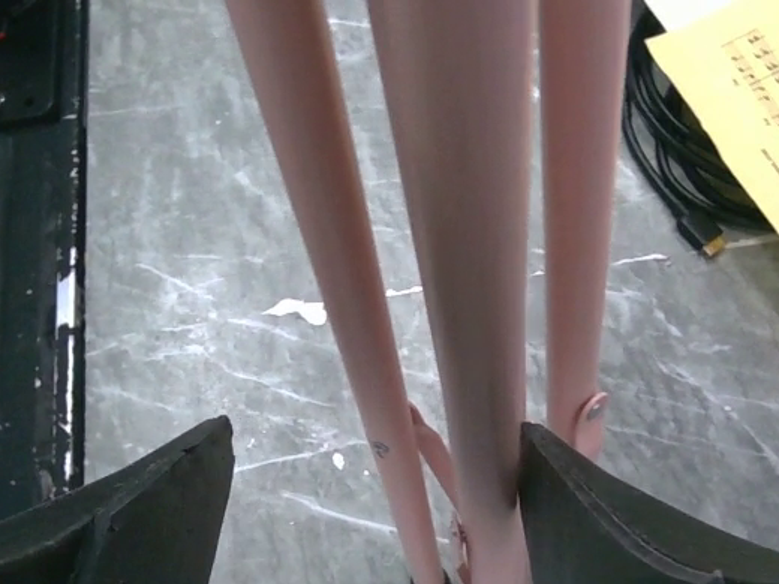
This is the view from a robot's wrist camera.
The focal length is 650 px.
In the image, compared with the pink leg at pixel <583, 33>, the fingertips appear lower.
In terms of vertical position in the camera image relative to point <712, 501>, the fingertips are further up.
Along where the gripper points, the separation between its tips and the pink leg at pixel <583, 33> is 3.3 centimeters.
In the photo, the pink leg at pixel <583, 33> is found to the right of the gripper.
